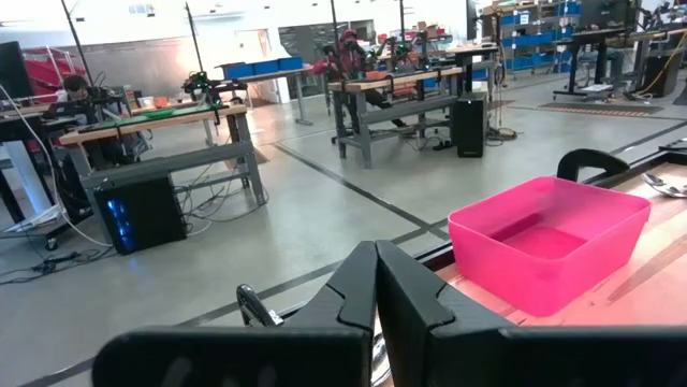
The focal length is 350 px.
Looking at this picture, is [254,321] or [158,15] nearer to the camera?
[254,321]

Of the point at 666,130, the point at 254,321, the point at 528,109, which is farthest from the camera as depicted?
the point at 528,109

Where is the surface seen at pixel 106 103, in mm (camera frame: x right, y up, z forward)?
(-1844, 717, 2657)

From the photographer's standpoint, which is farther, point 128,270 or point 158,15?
point 158,15

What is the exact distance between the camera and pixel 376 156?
13.030 feet

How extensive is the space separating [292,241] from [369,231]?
1.730 ft

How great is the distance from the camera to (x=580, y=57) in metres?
4.786

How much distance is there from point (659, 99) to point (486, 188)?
3.557m

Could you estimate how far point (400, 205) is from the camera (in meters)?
2.640

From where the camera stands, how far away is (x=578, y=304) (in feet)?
1.078

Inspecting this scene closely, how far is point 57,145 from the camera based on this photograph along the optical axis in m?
2.627

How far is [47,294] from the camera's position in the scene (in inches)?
83.84

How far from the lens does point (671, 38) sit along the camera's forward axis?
419.5 cm

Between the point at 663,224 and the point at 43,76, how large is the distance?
4.258m

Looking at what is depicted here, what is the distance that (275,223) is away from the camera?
267.7cm

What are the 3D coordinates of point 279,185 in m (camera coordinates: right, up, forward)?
(-0.657, 0.113, 3.461)

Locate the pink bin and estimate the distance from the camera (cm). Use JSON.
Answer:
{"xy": [547, 242], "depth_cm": 42.8}

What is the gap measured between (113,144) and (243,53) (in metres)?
2.590
